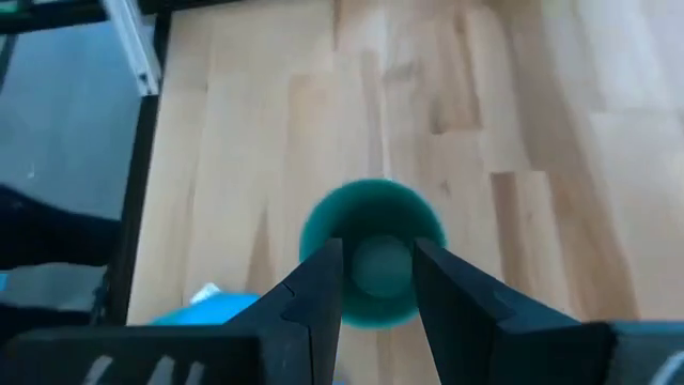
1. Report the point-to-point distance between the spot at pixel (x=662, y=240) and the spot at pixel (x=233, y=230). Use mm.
339 mm
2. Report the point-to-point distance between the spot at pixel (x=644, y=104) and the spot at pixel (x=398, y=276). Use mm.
250 mm
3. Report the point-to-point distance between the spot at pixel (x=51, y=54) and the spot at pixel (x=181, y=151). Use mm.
230 mm
